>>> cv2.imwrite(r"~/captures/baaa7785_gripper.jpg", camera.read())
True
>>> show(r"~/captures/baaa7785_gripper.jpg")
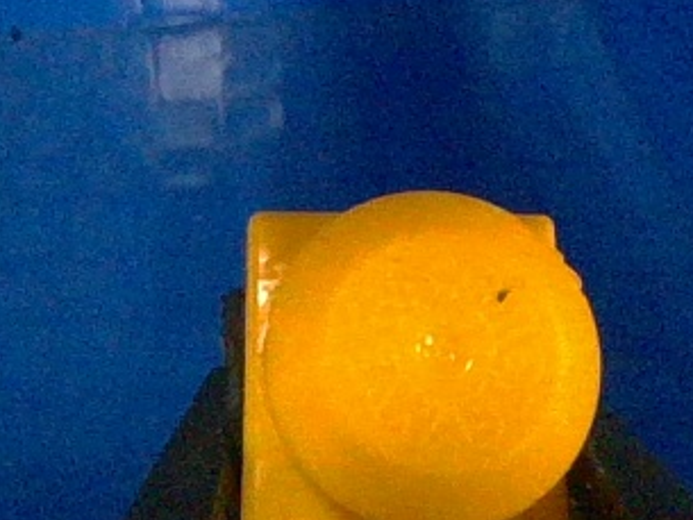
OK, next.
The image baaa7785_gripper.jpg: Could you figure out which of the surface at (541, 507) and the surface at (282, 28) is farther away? surface at (282, 28)
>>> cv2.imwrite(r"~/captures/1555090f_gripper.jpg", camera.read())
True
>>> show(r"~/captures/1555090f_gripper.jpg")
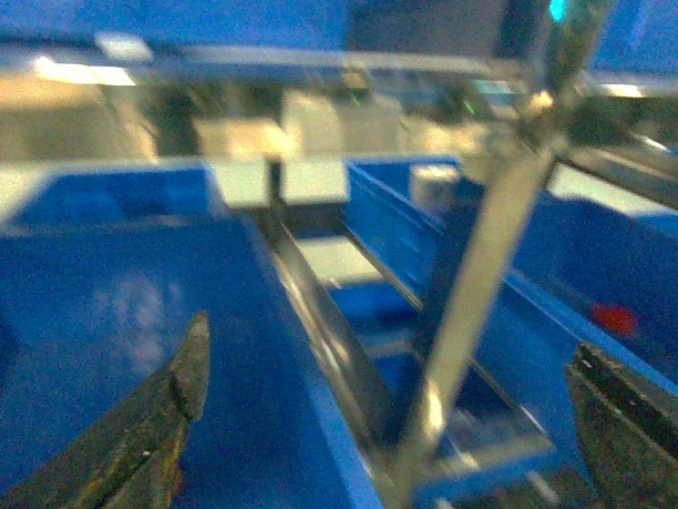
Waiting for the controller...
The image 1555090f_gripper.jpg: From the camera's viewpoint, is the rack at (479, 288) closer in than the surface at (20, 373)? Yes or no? Yes
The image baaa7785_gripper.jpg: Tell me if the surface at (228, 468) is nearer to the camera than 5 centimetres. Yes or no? No
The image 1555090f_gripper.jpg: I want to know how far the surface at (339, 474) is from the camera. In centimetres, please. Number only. 29.6
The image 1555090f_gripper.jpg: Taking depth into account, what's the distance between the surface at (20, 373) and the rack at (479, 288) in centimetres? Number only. 59.1
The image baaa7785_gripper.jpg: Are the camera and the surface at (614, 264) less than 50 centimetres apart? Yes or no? Yes
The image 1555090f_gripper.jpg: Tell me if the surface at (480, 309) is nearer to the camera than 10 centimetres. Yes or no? No
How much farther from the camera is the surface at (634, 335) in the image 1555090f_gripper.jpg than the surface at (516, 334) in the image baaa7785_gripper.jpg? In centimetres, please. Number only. 69.4
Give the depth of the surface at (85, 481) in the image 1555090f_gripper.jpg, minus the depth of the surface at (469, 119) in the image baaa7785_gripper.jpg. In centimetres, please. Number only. -35.2
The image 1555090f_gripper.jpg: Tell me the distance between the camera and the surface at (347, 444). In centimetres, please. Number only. 31.2
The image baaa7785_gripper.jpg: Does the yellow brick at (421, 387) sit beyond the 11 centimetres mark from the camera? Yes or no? No
